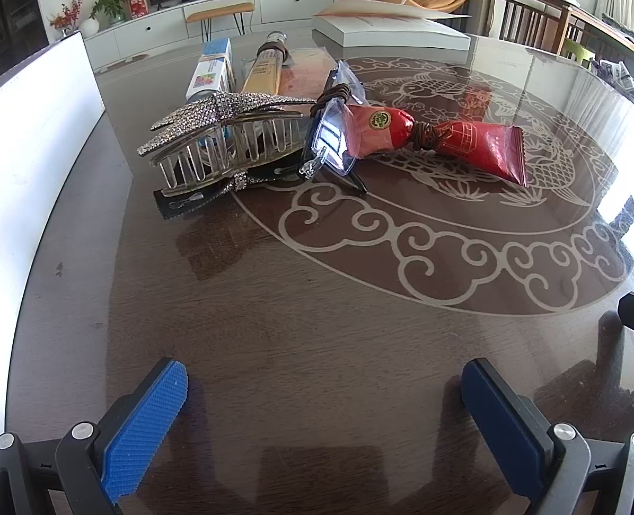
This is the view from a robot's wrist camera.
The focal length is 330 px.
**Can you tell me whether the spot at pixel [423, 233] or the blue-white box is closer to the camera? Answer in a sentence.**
The nearer to the camera, of the spot at pixel [423, 233] and the blue-white box, is the spot at pixel [423, 233].

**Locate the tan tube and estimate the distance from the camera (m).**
[264, 68], 0.24 m

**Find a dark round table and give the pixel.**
[331, 325]

